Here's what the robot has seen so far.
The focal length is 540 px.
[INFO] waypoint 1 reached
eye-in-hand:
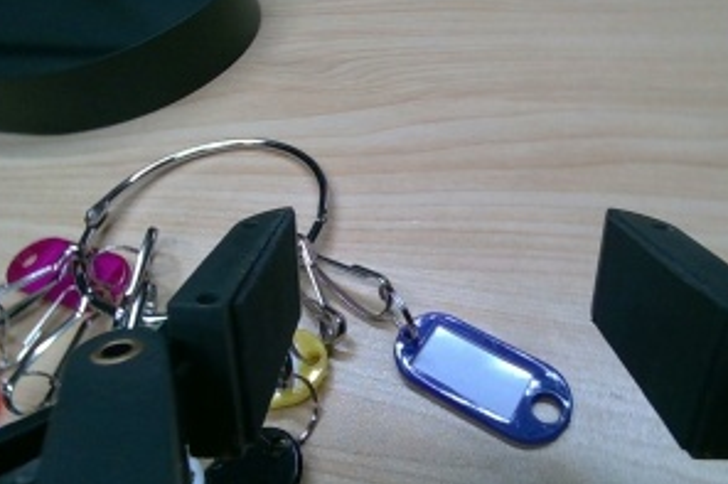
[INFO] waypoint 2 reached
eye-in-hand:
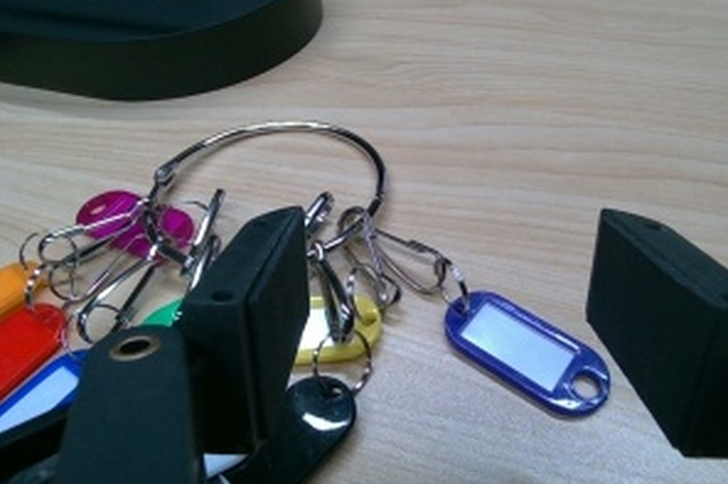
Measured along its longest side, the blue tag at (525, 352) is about 5 cm.
